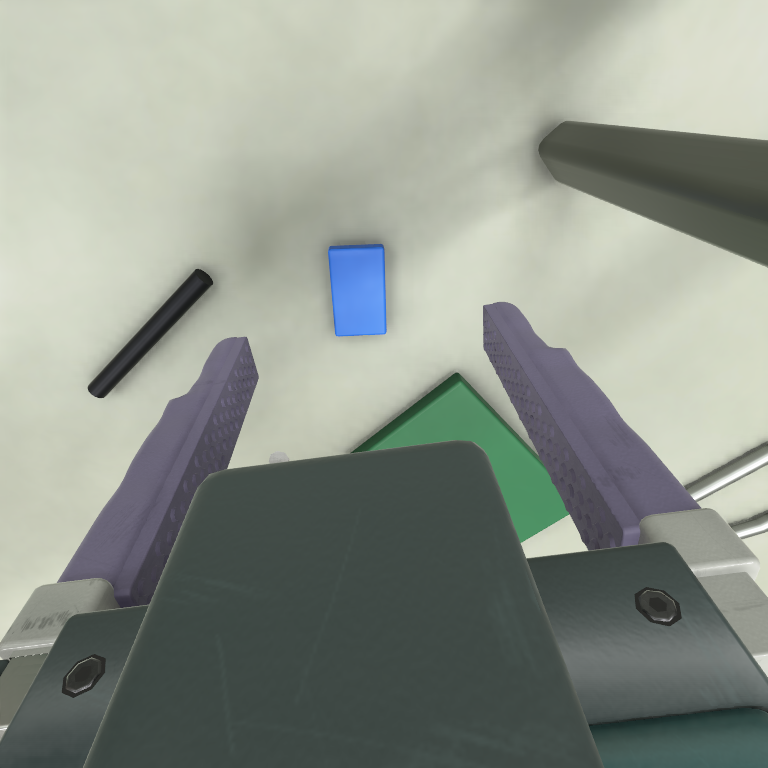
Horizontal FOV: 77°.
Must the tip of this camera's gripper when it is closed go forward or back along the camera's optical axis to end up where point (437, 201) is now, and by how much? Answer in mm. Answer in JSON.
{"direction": "forward", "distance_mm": 48}

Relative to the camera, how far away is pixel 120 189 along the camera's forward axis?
0.207 metres

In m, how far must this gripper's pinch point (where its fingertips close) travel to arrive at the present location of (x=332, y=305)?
0.078

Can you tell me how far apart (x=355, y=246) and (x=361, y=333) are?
0.140 ft

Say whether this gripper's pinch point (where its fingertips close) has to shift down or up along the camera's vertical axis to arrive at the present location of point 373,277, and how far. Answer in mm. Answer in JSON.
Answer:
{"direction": "up", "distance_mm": 35}

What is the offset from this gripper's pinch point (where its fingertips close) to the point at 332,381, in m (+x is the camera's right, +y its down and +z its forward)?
(-0.022, 0.013, 0.094)

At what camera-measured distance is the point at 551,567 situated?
61mm

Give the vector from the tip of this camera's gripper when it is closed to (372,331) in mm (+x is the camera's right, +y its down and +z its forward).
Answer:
(0, -11, 71)

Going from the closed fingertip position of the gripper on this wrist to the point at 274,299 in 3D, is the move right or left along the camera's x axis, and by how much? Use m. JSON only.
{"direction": "left", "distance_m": 0.048}

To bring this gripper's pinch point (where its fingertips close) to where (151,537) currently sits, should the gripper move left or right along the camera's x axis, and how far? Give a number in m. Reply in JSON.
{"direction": "left", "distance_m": 0.037}

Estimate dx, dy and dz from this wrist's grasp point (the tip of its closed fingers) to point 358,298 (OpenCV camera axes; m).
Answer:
(-0.007, -0.026, 0.062)

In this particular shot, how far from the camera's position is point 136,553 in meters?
0.085

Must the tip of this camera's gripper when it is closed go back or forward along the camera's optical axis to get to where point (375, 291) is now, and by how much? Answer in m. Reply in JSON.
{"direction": "forward", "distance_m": 0.060}

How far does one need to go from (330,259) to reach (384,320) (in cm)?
4.0

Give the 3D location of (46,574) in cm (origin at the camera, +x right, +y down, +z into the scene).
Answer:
(-23.2, 13.1, 32.8)

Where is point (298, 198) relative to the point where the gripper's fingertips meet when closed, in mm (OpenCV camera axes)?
(-32, -68, 45)

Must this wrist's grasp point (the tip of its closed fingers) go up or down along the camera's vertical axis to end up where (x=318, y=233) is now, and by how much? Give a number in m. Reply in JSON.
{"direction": "up", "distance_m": 0.055}

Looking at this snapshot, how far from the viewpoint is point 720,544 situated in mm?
71

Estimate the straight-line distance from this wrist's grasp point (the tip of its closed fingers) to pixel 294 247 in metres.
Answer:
0.083

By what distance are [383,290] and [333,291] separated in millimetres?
24
